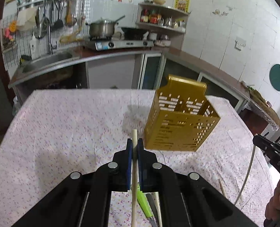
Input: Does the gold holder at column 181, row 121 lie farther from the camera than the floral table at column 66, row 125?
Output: no
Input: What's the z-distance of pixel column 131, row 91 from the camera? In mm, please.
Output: 474 millimeters
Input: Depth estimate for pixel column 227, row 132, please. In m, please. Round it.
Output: 0.38 meters
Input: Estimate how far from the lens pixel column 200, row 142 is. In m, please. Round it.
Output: 0.28 meters
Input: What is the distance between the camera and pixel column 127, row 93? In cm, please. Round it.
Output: 46 centimeters
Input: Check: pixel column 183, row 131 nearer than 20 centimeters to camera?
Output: no
